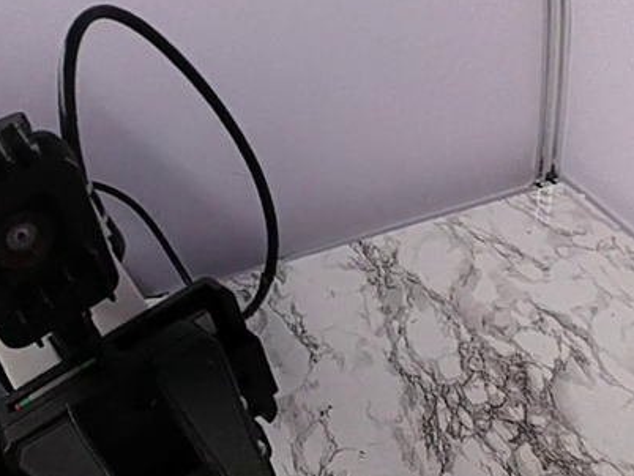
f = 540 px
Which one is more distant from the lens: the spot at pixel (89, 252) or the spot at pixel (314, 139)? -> spot at pixel (314, 139)
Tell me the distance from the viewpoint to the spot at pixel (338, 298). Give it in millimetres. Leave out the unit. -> 647
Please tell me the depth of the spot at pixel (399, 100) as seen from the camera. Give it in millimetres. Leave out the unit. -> 732
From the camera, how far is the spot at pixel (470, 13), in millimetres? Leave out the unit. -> 700
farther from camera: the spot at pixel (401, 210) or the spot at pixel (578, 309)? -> spot at pixel (401, 210)
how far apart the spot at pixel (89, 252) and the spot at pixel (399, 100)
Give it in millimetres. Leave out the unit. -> 663
